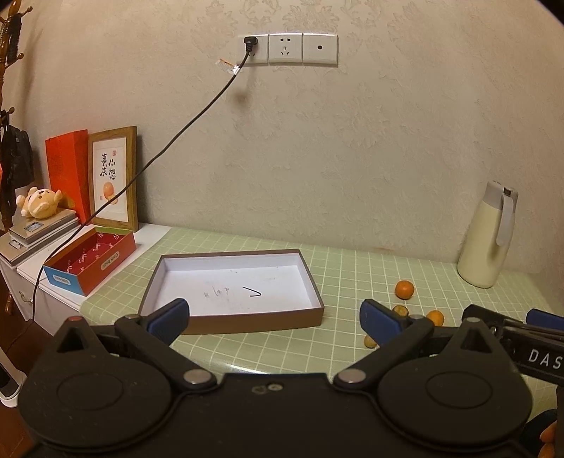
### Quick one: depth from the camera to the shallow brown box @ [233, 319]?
about 422 mm

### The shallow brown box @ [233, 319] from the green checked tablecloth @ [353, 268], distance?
about 342 mm

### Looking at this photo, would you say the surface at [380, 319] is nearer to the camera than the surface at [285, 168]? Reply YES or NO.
YES

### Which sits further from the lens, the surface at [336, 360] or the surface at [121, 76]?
the surface at [121, 76]

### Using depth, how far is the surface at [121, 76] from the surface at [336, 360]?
about 1002 mm

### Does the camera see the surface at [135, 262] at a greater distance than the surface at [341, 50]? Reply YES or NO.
YES

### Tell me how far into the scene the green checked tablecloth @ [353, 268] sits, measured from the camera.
about 634 mm

